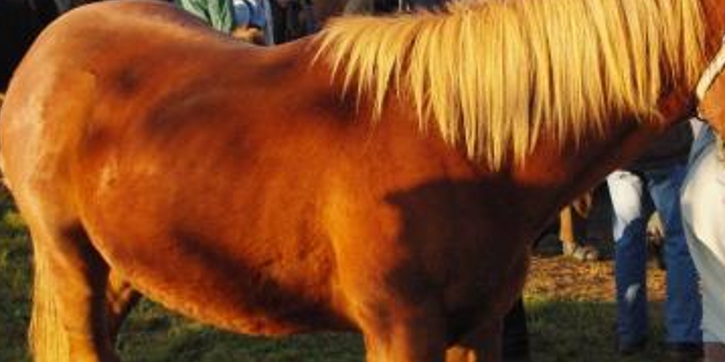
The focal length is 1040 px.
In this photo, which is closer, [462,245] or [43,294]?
[462,245]

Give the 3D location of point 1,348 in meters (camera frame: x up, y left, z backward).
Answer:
(-0.90, 1.94, -5.82)

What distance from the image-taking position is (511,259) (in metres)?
2.80

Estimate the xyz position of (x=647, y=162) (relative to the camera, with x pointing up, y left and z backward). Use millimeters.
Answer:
(87, -1356, -4867)

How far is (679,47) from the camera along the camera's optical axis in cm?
255

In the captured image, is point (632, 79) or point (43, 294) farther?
point (43, 294)

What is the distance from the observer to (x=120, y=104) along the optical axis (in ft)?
11.5

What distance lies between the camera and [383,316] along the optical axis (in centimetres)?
278

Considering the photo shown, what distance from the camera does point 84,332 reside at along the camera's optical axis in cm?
400

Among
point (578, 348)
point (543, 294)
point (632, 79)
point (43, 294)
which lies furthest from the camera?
point (543, 294)

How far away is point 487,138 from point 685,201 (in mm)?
566

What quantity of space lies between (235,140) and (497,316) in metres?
0.91

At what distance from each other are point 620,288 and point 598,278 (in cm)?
160

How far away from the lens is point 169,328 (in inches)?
235

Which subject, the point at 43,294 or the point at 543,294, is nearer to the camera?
the point at 43,294

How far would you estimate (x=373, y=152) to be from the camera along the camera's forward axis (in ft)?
9.12

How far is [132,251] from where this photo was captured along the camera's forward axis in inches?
134

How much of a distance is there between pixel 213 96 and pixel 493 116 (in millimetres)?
959

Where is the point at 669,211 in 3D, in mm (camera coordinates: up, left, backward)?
(-152, -1529, -5080)

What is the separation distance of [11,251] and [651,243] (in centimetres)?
446

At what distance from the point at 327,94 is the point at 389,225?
18.0 inches

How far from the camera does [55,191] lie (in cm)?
378

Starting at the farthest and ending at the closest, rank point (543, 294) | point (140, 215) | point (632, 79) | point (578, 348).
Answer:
point (543, 294), point (578, 348), point (140, 215), point (632, 79)
